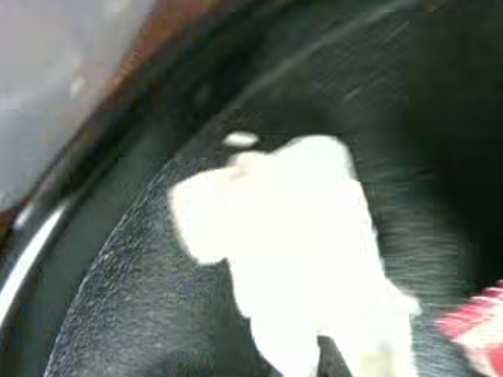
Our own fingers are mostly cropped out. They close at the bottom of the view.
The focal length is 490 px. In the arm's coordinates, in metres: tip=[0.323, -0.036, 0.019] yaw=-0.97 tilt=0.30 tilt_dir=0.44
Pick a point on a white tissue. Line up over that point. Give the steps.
White tissue: pixel (270, 212)
Where the gripper would land: (302, 293)
Offset right in the image ~ -0.009 m
Offset up in the image ~ 0.024 m
Image right, in the arm's axes = (cos(yaw), sin(yaw)) = (cos(-0.97), sin(-0.97)) = (0.565, -0.825)
Image up, in the arm's axes = (-sin(yaw), cos(yaw)) = (0.825, 0.565)
Move = offset right * image right + offset up * image up = -0.009 * (0.565, -0.825) + 0.024 * (0.825, 0.565) = (0.015, 0.021) m
Goal = tip + move = (0.323, -0.036) + (0.015, 0.021) = (0.338, -0.015) m
Length of the move = sqrt(0.015**2 + 0.021**2) = 0.026 m
Lined up already (within 0.02 m)? 0.026 >= 0.02, so no
